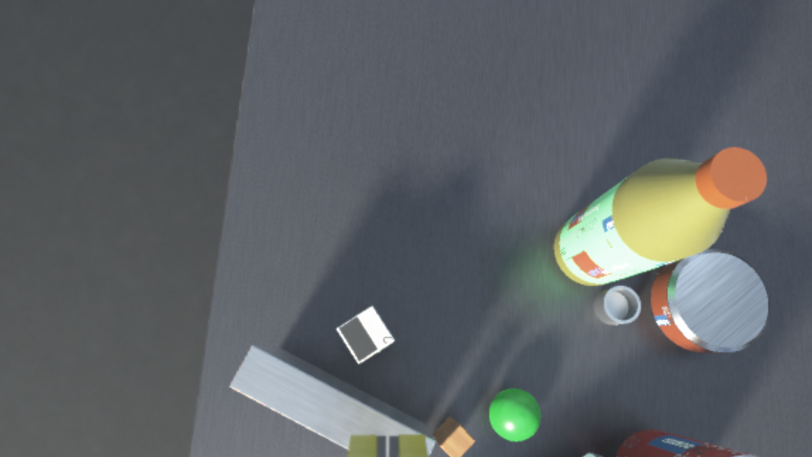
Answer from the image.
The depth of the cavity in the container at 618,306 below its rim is 1.6 centimetres.
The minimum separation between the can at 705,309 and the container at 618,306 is 1.8 centimetres.
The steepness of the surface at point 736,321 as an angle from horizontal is 0 degrees.
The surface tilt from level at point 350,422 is 0 degrees.
